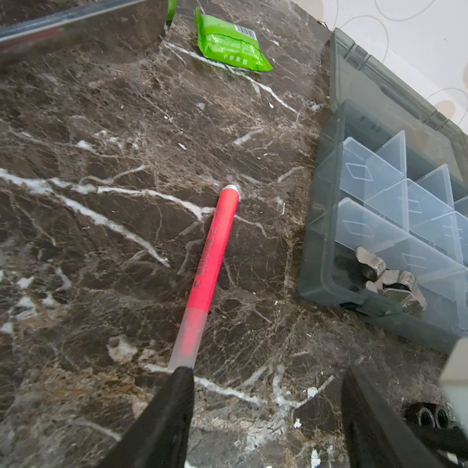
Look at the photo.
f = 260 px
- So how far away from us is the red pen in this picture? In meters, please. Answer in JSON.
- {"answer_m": 0.186}
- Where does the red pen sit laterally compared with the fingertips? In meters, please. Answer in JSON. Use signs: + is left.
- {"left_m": 0.040}
